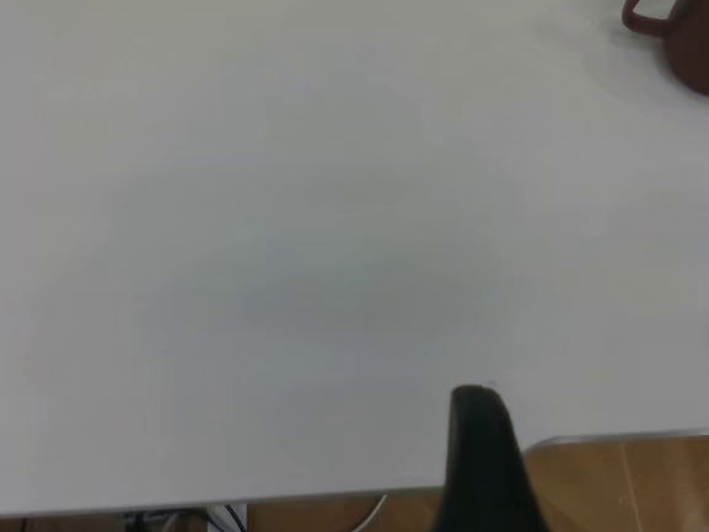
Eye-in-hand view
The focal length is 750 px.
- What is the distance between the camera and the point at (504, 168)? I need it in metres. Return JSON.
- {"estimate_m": 0.528}
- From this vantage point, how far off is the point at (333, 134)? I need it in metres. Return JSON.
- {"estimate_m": 0.541}
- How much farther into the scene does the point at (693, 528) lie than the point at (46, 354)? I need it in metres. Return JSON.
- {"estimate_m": 0.827}
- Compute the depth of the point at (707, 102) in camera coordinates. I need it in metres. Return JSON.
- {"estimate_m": 0.550}
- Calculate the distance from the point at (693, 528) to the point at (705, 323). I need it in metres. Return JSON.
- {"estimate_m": 0.988}
